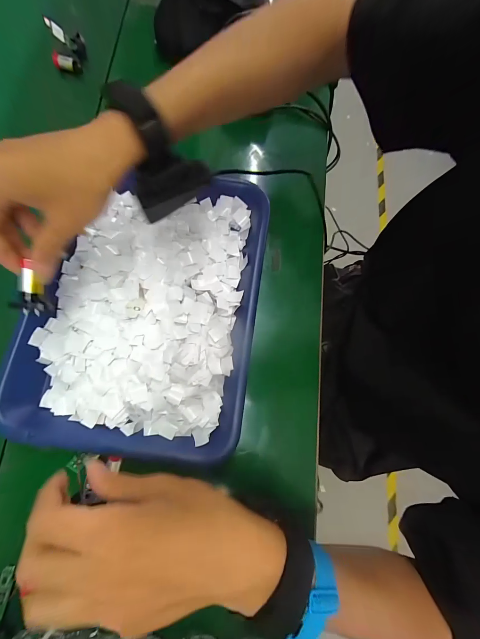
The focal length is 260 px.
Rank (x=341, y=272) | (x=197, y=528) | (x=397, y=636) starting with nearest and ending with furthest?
(x=197, y=528) → (x=397, y=636) → (x=341, y=272)

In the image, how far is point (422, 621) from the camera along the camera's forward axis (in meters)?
0.200

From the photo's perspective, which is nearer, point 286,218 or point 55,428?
point 55,428

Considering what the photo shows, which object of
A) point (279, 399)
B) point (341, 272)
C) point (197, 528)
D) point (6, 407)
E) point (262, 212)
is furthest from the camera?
point (279, 399)

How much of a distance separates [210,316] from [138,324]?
0.274 feet

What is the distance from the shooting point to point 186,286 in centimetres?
31.0

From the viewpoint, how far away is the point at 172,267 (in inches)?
12.42

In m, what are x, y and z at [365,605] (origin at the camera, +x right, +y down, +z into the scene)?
(0.096, 0.221, 0.196)

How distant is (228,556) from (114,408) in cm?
18.3

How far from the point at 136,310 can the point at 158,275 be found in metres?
0.048

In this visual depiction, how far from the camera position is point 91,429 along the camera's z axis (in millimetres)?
260

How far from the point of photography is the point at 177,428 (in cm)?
27.2

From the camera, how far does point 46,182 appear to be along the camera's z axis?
175 mm

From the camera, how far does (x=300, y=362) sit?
580 millimetres

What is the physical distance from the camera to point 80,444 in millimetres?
247

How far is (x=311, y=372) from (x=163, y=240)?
0.413 m

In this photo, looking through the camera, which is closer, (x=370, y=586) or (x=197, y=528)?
(x=197, y=528)

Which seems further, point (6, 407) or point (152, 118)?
point (6, 407)

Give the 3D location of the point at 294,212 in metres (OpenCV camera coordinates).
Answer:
(0.091, -0.180, 0.451)

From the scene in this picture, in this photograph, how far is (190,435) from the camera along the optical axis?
0.273 m

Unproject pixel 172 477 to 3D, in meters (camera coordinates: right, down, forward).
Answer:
(-0.049, 0.115, 0.185)

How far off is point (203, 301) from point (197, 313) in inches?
0.64

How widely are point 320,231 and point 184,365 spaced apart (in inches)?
13.75
